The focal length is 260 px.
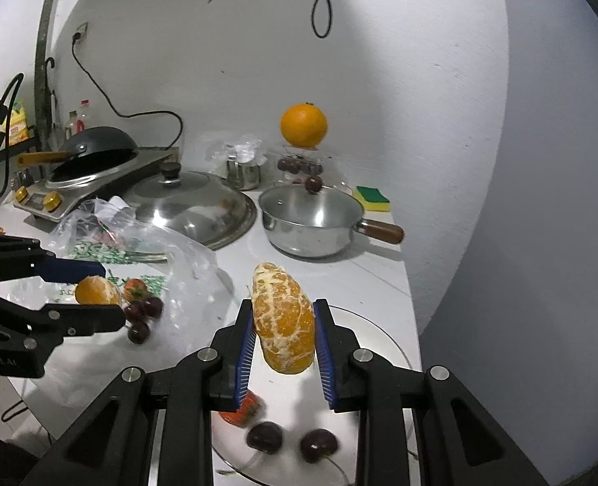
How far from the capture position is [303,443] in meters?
0.143

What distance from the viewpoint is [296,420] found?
174 millimetres

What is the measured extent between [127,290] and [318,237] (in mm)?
256

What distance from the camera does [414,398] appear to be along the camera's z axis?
0.064m

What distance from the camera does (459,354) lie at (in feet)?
1.243

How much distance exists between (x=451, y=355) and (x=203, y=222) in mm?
523

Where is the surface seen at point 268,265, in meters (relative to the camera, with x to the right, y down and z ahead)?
(-0.016, 0.012, 0.131)

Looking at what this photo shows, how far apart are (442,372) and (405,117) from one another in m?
0.611

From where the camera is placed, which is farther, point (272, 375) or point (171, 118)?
point (171, 118)

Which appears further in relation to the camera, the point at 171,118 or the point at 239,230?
the point at 171,118

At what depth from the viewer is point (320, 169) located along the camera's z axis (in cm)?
48.3

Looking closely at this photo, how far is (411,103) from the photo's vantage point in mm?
504

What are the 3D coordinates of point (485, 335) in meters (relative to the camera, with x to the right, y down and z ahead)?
(0.304, 0.149, 0.314)

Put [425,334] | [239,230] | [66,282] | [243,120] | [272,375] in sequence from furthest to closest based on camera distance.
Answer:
[243,120] → [425,334] → [239,230] → [272,375] → [66,282]

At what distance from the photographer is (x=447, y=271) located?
699mm

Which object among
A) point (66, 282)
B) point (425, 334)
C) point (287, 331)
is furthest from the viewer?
point (425, 334)

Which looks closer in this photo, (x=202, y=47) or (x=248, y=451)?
(x=248, y=451)

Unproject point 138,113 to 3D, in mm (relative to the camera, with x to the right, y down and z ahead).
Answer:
(-516, -423, 637)

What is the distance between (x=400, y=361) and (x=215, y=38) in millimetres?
782

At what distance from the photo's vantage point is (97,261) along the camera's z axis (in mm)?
314

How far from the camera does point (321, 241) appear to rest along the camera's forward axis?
35.3cm

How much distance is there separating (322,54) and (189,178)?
0.425 m

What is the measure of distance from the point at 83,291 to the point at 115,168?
441 mm
